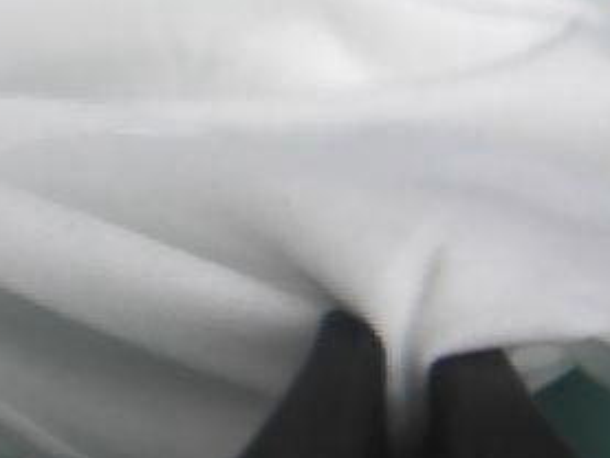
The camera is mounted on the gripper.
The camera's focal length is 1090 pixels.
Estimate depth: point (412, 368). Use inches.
4.5 in
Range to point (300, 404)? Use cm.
9.9 cm
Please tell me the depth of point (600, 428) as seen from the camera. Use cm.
26.5 cm
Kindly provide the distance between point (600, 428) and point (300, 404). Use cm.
18.4 cm
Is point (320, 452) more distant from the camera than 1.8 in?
yes
